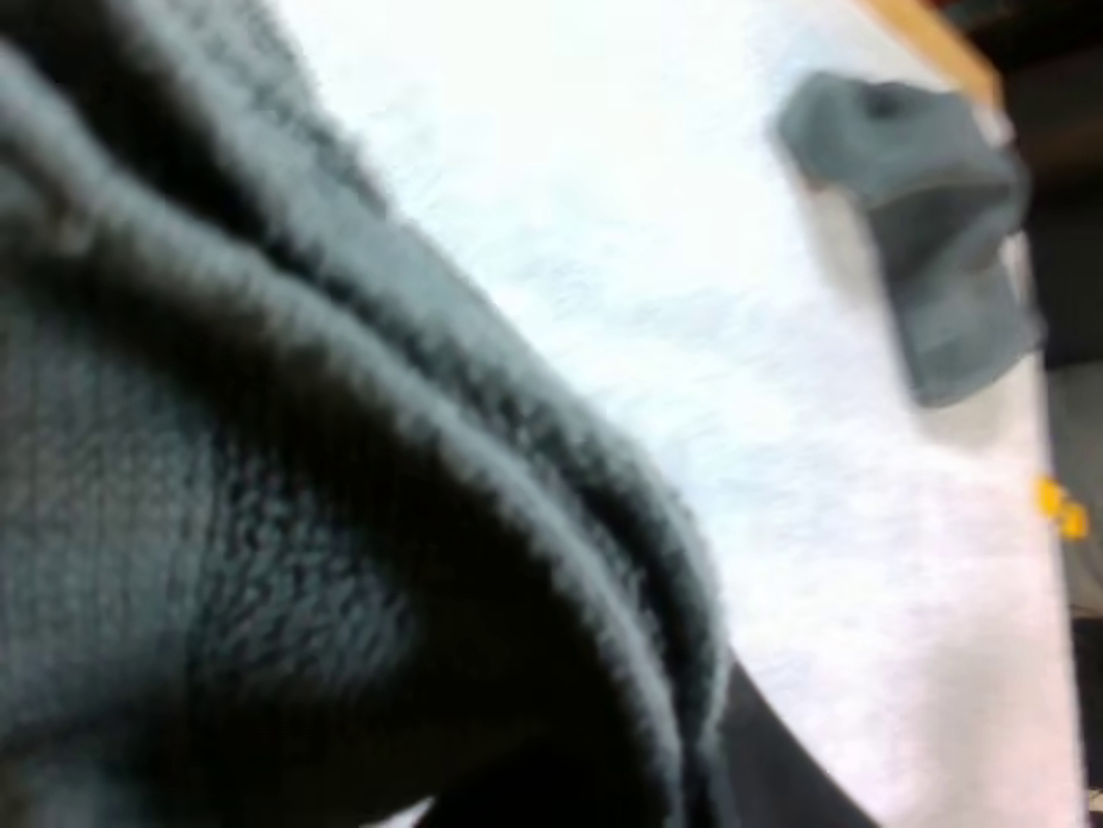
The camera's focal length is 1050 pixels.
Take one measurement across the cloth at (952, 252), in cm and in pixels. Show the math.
Physical span ≈ 19.1 cm
Edge pixels: (866, 83), (1011, 365)
Span in the image = sqrt((1011 - 866)^2 + (365 - 83)^2) = 317 px
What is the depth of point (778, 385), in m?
0.495
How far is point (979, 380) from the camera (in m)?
0.623
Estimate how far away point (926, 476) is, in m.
0.612
